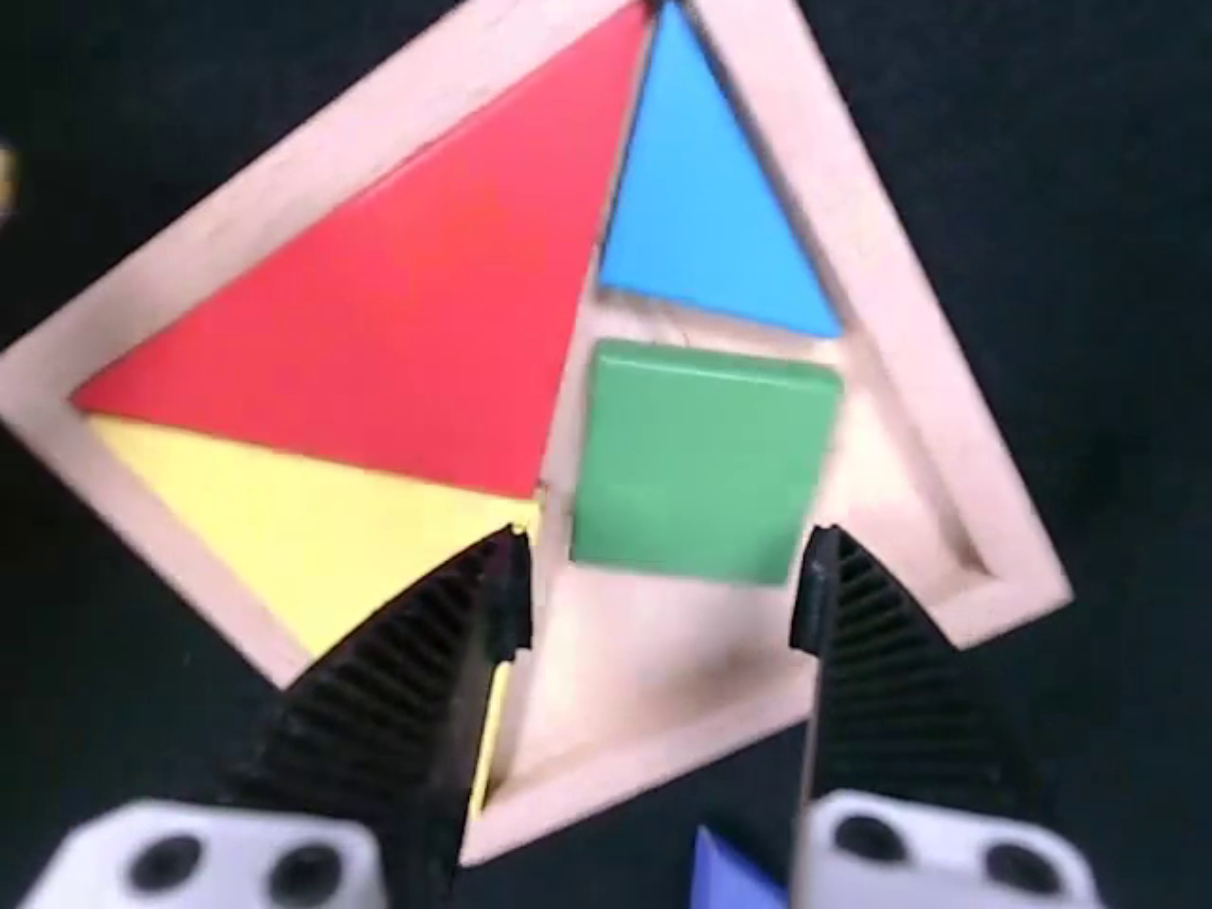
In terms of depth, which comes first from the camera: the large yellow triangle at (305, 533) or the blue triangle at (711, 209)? The blue triangle is the nearer one.
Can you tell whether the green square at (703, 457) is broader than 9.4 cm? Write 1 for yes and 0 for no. 0
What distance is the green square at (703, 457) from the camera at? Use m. That's 0.138 m.
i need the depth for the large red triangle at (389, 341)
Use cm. The camera is 13.2 cm from the large red triangle at (389, 341).
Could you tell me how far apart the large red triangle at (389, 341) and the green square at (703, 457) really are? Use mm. Straight line: 53 mm.
